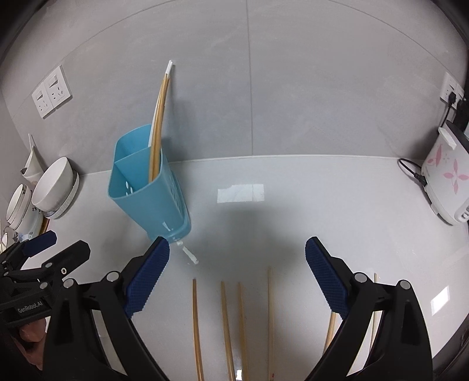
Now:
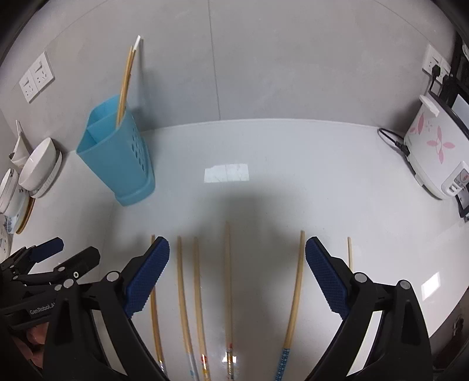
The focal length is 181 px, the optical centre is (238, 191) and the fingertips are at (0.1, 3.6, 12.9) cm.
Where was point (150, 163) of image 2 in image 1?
[183, 200]
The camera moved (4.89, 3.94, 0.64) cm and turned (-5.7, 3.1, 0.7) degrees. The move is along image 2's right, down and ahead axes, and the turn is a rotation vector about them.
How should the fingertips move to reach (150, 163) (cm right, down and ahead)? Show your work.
Same point in image 1: (183, 200)
Lens distortion: too large to triangulate
Depth by eye: about 30.8 cm
Right of the camera: about -16.6 cm
Down from the camera: about -5.3 cm
Offset = (right, down, depth) - fingertips = (-16.6, -5.3, 30.8) - (0.1, 3.6, 12.9) = (-16.7, -8.9, 17.9) cm
Is that point where the fingertips would close? no
